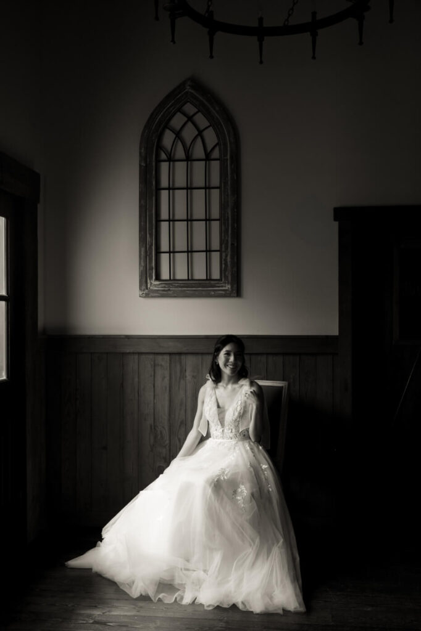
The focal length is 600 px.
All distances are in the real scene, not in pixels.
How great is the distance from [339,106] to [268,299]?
4.50 ft

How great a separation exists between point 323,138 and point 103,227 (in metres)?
1.62

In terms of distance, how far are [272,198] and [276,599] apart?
2463 millimetres

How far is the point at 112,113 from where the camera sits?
4176 millimetres

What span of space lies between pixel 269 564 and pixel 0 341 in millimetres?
2048

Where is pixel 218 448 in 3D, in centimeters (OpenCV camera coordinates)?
(5, 78, 354)

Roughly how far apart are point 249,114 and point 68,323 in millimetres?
1902

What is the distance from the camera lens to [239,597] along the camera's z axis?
2982mm

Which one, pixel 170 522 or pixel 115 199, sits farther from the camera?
pixel 115 199

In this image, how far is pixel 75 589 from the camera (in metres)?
3.24

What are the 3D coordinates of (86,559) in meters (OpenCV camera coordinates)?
(-0.73, 1.44, 3.54)

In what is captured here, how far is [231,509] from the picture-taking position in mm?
3135

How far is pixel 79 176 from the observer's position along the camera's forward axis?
4.20 meters

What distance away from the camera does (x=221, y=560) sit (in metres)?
3.06

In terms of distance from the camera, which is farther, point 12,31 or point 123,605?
point 12,31

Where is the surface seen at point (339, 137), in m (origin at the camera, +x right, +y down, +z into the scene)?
(0.86, -1.20, 4.02)

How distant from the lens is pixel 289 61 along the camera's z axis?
404cm

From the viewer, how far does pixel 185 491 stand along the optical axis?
3.21 meters

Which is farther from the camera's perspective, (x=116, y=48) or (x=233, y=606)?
(x=116, y=48)

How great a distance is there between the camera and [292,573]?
10.1ft

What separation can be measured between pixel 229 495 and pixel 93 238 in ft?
6.65
